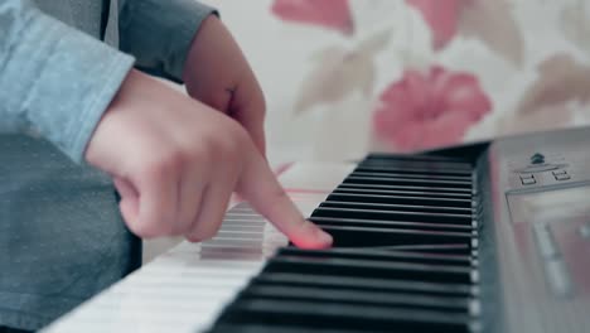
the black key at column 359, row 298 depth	426 mm
